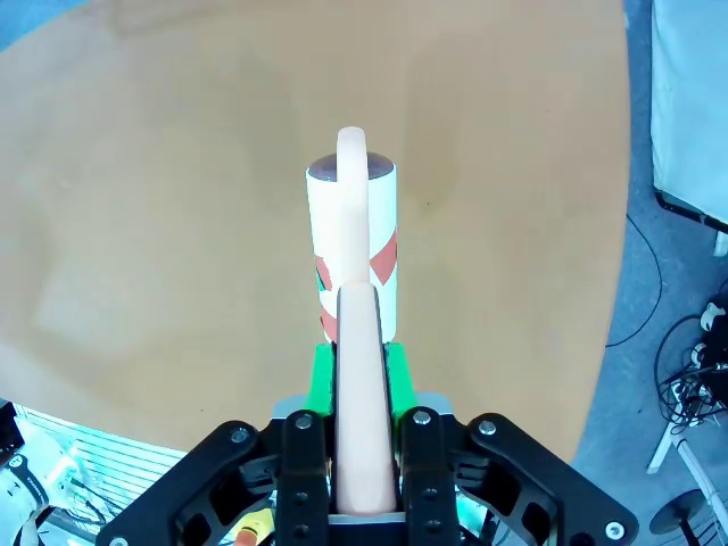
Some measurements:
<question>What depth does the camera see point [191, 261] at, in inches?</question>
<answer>about 16.3 in</answer>
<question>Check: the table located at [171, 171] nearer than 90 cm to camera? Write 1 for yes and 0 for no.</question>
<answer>1</answer>
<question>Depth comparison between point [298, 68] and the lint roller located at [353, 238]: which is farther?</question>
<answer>point [298, 68]</answer>
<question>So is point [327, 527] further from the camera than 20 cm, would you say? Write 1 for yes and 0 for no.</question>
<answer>0</answer>
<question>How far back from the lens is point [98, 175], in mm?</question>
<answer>about 395 mm</answer>
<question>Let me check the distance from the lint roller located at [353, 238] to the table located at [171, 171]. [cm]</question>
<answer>about 30.1 cm</answer>
